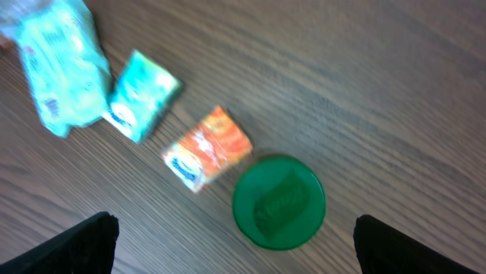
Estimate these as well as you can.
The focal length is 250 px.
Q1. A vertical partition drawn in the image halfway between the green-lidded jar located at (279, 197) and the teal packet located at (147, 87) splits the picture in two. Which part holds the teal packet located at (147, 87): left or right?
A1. left

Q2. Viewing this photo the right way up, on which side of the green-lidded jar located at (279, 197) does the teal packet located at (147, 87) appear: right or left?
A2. left

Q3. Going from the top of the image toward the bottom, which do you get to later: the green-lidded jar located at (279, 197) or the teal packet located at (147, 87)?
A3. the green-lidded jar

